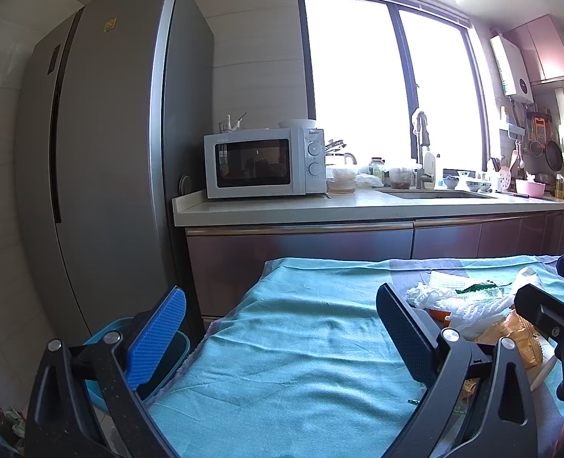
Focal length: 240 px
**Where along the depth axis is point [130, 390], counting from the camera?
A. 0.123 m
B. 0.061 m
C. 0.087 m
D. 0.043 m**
D.

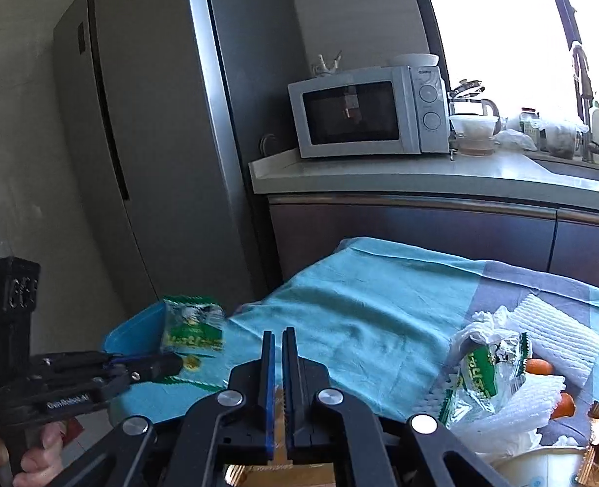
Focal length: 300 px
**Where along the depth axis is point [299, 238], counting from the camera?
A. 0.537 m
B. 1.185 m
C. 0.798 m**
C.

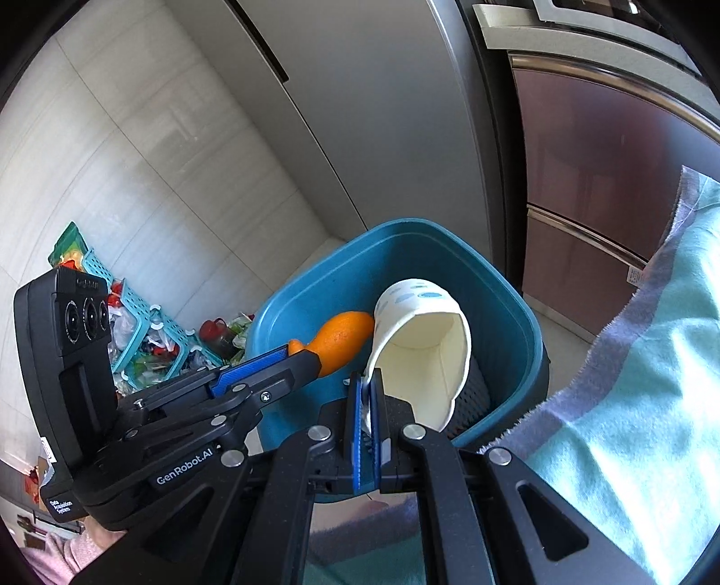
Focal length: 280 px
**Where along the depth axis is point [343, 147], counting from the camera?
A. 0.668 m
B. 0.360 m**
A.

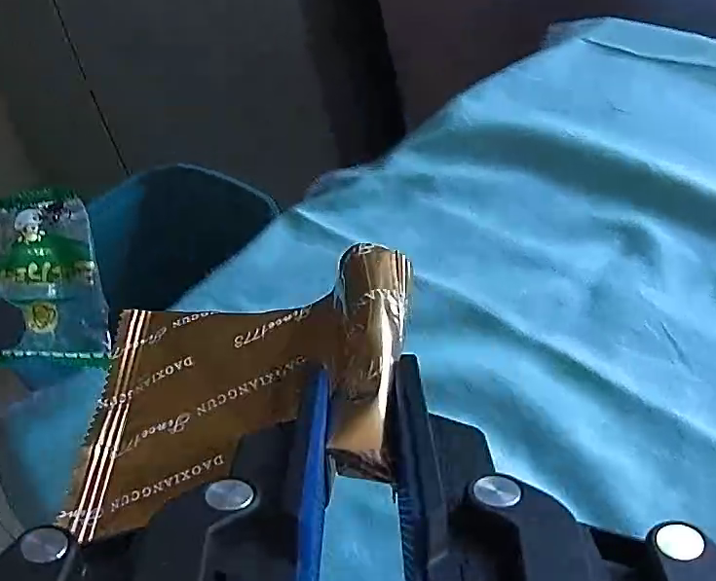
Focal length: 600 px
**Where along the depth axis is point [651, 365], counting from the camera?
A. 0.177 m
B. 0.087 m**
A.

